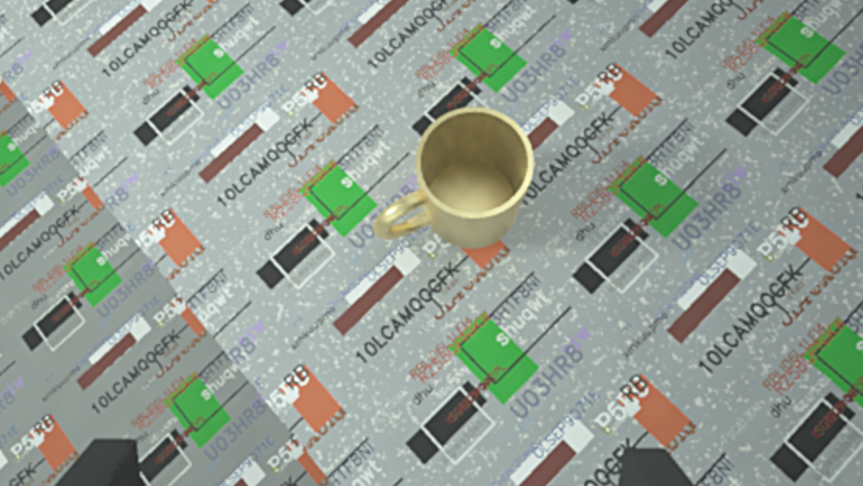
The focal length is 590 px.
remaining TCP advance to the mug: 34 centimetres
fingertip-to-mug lateral offset: right 6 centimetres
claw tip to the spot at pixel (x=200, y=105) distance: 43 centimetres
TCP advance needed to reach the spot at pixel (x=200, y=271): 33 centimetres
